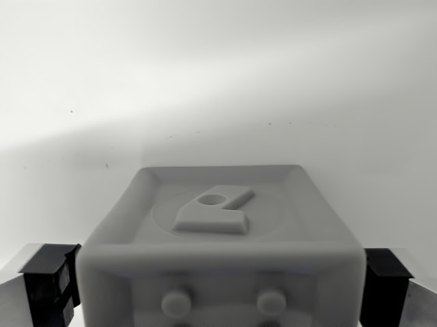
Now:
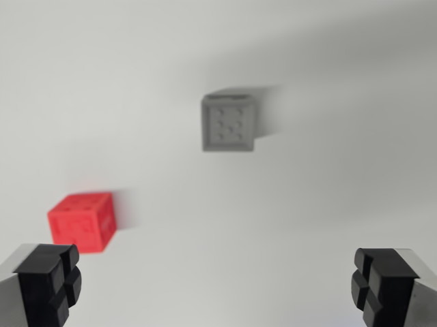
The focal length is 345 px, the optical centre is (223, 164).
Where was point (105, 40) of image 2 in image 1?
out of view
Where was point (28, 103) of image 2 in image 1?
out of view
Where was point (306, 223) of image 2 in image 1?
out of view
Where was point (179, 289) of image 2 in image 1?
out of view
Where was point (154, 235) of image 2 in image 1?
out of view
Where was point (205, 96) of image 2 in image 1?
[148, 170]
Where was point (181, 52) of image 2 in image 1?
[49, 13]
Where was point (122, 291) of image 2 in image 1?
out of view
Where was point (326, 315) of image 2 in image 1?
out of view
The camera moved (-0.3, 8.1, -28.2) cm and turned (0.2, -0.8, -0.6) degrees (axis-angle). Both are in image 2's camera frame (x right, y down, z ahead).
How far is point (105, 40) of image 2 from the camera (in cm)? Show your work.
Same point in image 1: out of view, so can't triangulate
Depth ≈ 38.2 cm
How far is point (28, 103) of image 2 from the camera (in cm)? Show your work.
Same point in image 1: out of view, so can't triangulate
Depth ≈ 40.2 cm
